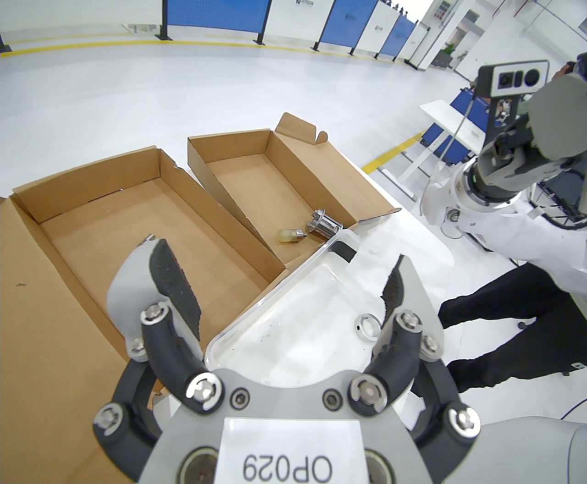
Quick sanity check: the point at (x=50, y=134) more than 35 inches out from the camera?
yes

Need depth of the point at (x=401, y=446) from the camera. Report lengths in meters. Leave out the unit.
0.051

